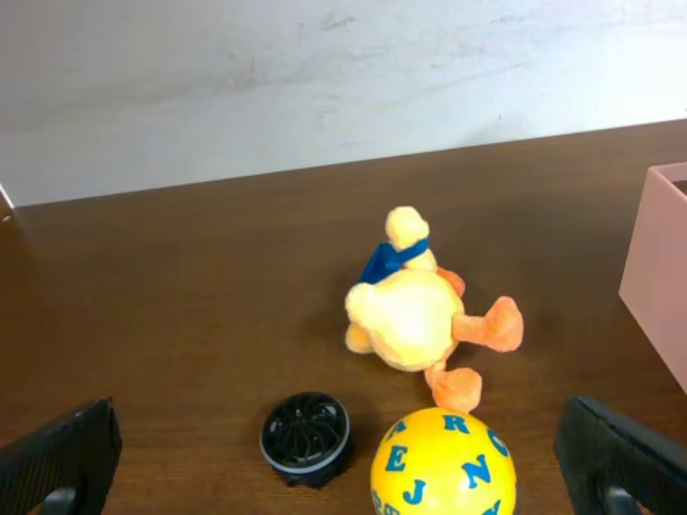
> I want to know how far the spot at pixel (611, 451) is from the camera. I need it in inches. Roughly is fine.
Estimated at 3 in.
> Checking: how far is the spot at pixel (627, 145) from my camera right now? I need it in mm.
Around 540 mm.
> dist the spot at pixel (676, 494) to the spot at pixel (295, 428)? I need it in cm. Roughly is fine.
About 22 cm apart.
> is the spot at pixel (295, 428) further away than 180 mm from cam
yes
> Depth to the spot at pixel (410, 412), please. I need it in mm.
290 mm, roughly.
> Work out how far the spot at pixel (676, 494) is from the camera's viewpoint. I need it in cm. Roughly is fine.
The depth is 6 cm.
